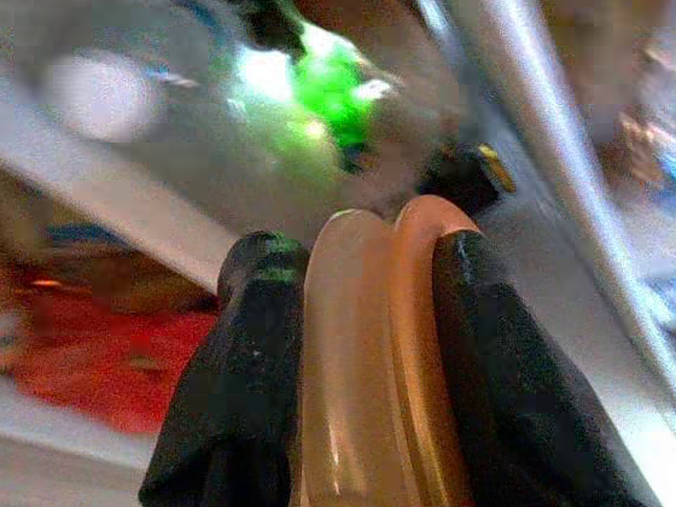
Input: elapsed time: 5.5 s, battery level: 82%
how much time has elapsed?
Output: 5.5 seconds
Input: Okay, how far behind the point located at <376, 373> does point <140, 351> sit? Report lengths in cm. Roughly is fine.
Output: 26 centimetres
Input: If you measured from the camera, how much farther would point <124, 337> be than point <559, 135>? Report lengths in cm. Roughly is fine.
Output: 17 centimetres
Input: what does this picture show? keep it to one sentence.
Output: it's a motion-blurred close-up from a gripper's camera, with its fingers in front of a jumble of colourful, hard-to-make-out things.
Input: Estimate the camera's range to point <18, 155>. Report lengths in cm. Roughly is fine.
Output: 17 centimetres
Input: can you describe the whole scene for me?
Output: a gripper with black sides and tan-orange curved fingers reaches into a very blurry, cluttered scene. there's a bright green patch and a round white blur near the top, and something red over on the left. pale and silvery bars cut across the view at an angle.
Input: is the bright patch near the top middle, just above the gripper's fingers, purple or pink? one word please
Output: green
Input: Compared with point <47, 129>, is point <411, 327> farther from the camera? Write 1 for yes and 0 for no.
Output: 0
